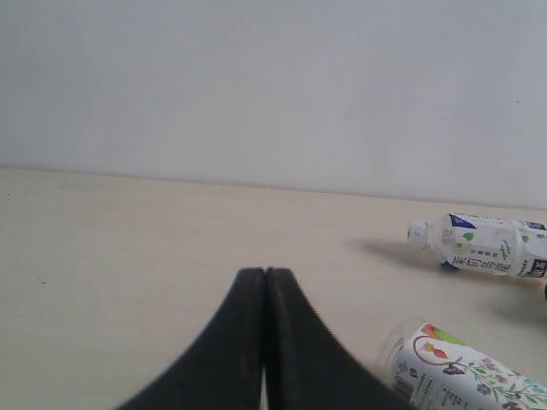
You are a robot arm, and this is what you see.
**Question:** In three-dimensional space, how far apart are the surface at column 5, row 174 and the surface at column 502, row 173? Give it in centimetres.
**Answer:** around 71.5cm

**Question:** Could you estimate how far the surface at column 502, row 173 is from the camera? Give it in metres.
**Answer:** around 0.703m

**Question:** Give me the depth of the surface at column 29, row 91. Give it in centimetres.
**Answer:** around 61.6cm

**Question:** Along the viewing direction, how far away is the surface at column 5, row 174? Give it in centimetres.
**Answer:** around 65.2cm

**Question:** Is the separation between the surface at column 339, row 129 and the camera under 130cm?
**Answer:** yes

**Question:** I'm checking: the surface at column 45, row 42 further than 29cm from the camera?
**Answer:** yes

